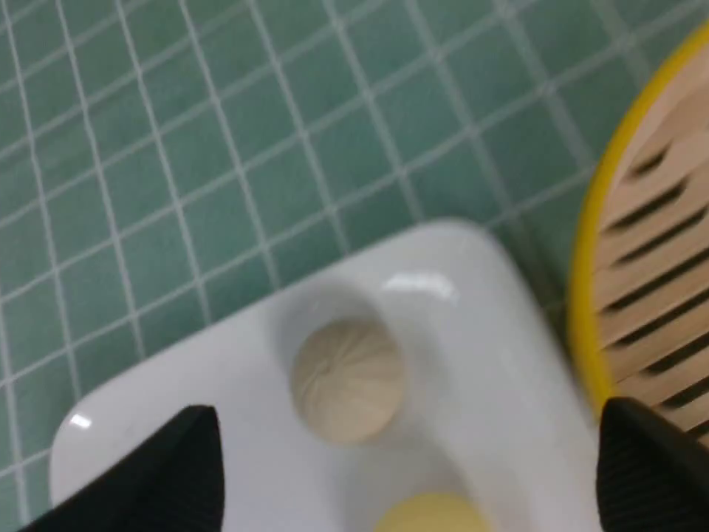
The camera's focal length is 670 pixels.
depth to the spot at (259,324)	13.5 inches
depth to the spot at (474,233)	12.0 inches
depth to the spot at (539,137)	13.2 inches
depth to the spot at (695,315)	10.4 inches
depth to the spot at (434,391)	12.3 inches
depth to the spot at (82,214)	16.4 inches
